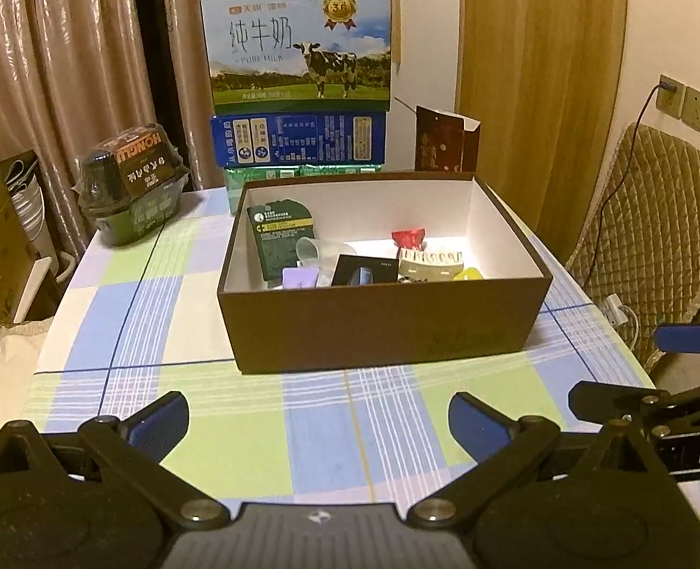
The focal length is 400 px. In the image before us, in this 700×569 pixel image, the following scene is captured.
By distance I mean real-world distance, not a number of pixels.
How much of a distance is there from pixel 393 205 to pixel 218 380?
0.346 metres

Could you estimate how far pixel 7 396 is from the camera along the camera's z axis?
2.111 feet

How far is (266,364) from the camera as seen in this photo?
1.371 feet

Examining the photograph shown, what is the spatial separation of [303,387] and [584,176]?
980 mm

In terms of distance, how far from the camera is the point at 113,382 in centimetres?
40.2

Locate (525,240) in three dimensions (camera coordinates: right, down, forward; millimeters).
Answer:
(206, -53, 436)

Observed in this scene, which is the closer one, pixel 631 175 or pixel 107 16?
pixel 631 175

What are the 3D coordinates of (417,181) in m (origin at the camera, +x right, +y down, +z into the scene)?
(0.098, -0.149, 0.558)

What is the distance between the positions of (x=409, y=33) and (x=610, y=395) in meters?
1.014

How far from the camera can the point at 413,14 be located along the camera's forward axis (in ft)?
2.712

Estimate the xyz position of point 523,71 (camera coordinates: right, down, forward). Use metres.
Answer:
(0.389, -0.467, 0.728)

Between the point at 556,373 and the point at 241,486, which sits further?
the point at 556,373

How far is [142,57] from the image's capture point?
3.784 ft

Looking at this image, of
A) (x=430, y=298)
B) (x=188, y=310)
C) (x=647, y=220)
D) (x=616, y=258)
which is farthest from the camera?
(x=616, y=258)

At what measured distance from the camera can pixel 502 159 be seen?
86.0 centimetres

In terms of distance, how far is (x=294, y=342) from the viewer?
15.63 inches

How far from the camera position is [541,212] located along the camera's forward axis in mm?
992

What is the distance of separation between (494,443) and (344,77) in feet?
1.797

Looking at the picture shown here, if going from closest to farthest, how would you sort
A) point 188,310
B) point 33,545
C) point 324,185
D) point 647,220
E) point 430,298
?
point 33,545 → point 430,298 → point 188,310 → point 324,185 → point 647,220

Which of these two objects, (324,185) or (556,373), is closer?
(556,373)

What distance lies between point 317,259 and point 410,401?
0.233 m

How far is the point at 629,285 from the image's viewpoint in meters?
0.816

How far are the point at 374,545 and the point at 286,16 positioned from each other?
0.590 meters
